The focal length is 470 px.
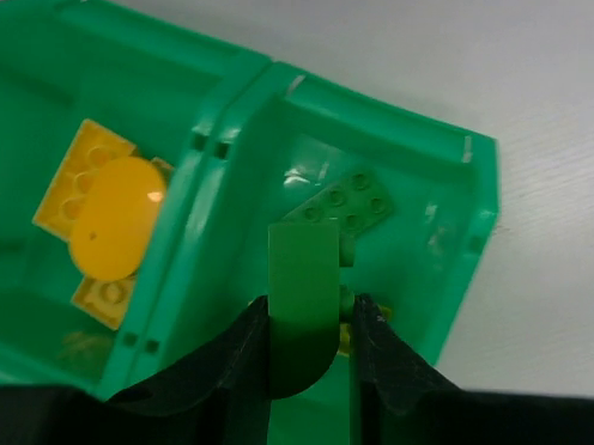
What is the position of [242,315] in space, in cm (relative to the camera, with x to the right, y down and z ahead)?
(-1.4, 2.5, 12.4)

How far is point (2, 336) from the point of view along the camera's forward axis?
21.5 centimetres

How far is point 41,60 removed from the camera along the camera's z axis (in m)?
0.24

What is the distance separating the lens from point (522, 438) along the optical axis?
0.03 meters

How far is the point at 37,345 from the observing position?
22.0 centimetres

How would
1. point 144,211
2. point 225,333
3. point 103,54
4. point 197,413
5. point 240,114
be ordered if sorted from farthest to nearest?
point 103,54
point 144,211
point 240,114
point 225,333
point 197,413

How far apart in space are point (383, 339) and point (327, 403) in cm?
17.8

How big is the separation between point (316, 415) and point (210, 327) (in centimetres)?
7.6

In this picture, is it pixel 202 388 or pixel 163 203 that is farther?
pixel 163 203

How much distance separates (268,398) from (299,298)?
0.03 metres

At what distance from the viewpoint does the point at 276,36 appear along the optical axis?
277mm

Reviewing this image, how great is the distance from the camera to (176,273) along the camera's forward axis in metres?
0.20

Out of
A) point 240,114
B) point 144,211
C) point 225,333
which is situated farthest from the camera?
point 144,211

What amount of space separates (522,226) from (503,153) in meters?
0.04

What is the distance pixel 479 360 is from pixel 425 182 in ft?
0.35

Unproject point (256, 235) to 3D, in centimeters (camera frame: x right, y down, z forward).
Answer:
(-2.3, 0.8, 27.1)

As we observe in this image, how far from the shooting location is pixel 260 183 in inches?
10.18

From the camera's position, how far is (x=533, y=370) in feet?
0.84

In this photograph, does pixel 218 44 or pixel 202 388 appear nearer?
pixel 202 388

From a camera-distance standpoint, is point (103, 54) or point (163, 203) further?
point (103, 54)

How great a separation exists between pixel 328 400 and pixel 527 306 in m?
0.13

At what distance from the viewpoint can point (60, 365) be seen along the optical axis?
8.15 inches

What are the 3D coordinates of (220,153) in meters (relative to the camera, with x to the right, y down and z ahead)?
(-0.031, -0.028, 0.197)
